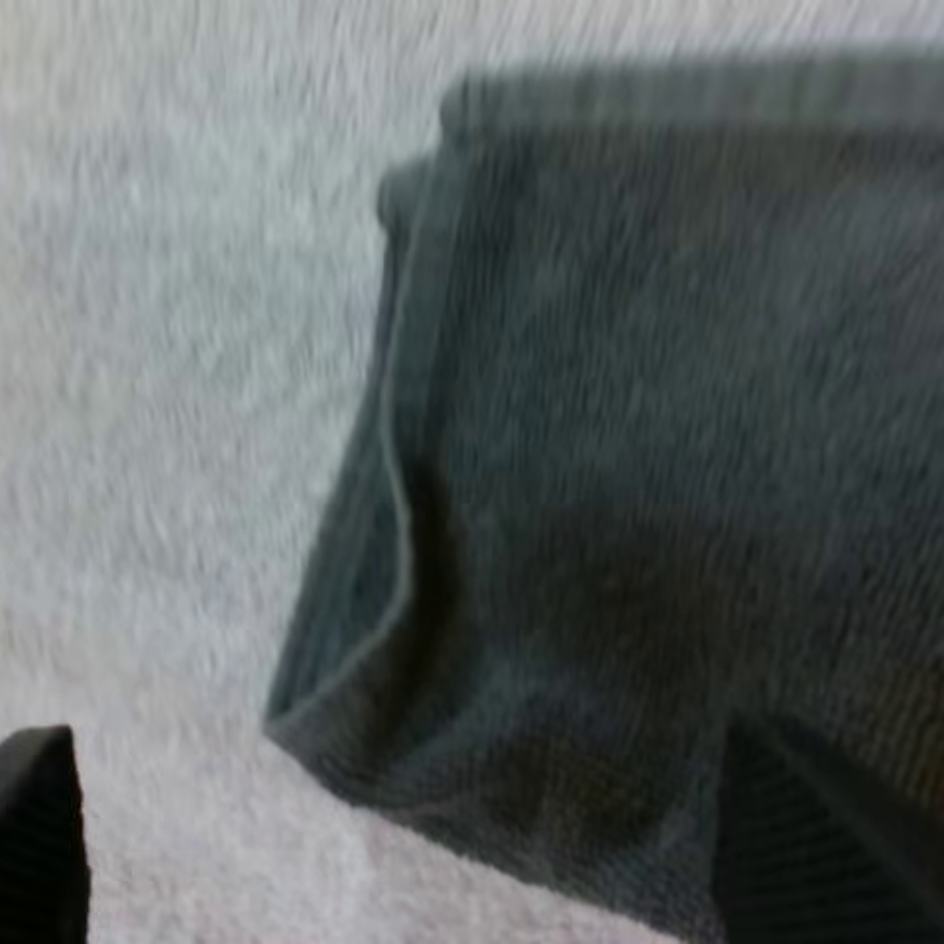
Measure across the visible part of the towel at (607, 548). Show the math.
True size ≈ 15.9 cm
Edge pixels: (607, 69), (607, 907)
Size in the image = 907 - 69 = 838 px
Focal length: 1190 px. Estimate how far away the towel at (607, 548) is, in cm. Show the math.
Distance from the camera = focal length * true size / size in the image = 1190 * 15.9 / 838 = 22.6 cm
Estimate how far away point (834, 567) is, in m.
0.208
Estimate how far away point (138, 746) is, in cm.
28.4
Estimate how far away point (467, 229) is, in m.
0.242
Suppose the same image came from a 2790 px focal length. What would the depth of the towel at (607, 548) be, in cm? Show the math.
Distance from the camera = focal length * true size / size in the image = 2790 * 15.9 / 838 = 52.9 cm
